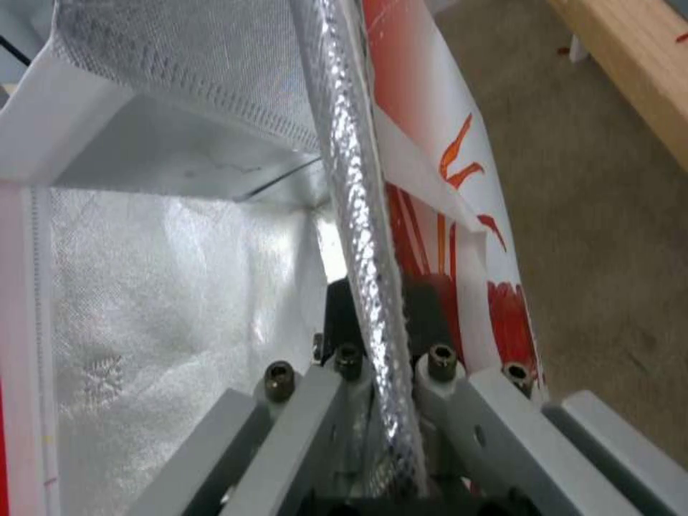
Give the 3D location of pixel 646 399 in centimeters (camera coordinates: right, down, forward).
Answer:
(59.7, 20.7, 69.5)

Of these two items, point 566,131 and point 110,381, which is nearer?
point 110,381

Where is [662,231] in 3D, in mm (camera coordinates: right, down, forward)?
(713, -51, 788)

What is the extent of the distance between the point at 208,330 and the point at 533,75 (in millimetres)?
1124

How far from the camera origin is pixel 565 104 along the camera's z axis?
971 mm

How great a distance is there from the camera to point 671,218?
31.12 inches

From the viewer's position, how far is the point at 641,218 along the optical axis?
0.810 metres

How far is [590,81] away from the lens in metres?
0.971

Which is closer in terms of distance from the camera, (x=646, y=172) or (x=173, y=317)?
(x=173, y=317)

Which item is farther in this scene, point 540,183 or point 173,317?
point 540,183

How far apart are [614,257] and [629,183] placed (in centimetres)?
16.1

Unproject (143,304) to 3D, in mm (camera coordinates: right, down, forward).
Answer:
(-124, 20, 211)

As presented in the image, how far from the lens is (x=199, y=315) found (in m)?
0.232

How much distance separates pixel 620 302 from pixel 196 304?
88.2 cm

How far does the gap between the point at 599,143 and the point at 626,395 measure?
0.483m

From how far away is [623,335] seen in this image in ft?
2.434

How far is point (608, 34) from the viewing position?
0.219m

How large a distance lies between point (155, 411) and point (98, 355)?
0.131ft

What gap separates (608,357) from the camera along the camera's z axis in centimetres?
73.8

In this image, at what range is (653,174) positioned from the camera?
2.738 ft

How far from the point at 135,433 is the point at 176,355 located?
0.040 metres
